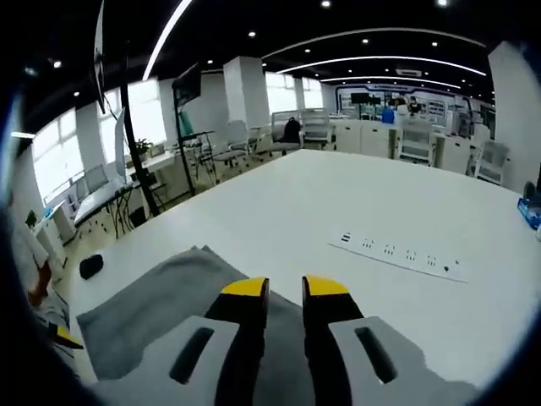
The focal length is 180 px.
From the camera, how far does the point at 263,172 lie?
0.69 meters

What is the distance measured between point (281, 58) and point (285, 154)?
3552mm

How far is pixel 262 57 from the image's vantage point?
12.048 ft

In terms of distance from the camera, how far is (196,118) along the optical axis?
12.889 feet

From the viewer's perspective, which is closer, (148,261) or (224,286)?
(224,286)

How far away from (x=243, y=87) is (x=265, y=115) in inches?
37.01

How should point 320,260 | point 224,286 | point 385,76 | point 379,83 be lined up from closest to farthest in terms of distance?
point 224,286
point 320,260
point 385,76
point 379,83

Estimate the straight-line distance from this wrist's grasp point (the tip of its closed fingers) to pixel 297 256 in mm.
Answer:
159

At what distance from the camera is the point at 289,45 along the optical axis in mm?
3103

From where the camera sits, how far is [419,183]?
1.467 ft

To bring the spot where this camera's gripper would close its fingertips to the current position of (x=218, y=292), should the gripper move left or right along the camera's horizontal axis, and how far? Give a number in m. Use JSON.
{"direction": "left", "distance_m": 0.101}

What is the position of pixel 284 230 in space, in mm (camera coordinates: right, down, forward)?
(11, 65, 347)

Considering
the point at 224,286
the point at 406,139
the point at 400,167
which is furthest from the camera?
the point at 406,139

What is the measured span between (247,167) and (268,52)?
124.31 inches

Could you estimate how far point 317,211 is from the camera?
393mm

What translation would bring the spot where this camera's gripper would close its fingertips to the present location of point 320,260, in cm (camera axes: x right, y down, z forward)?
(5.5, 4.4, 13.9)

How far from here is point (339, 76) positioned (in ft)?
17.11

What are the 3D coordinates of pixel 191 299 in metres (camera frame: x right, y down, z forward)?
(-0.131, 0.153, 0.211)

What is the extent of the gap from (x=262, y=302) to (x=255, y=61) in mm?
5055

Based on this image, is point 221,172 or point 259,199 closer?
point 259,199

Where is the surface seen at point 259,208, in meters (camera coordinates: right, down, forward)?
(-0.049, 0.028, 0.440)

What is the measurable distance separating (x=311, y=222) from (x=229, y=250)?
173 millimetres

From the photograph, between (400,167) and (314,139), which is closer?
(400,167)

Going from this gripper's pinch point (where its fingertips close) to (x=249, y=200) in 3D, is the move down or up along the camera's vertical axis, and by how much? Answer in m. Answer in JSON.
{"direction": "up", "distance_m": 0.048}

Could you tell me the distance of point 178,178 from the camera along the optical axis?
2725 mm

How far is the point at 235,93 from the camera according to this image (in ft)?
12.45

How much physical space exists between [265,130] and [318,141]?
1287 millimetres
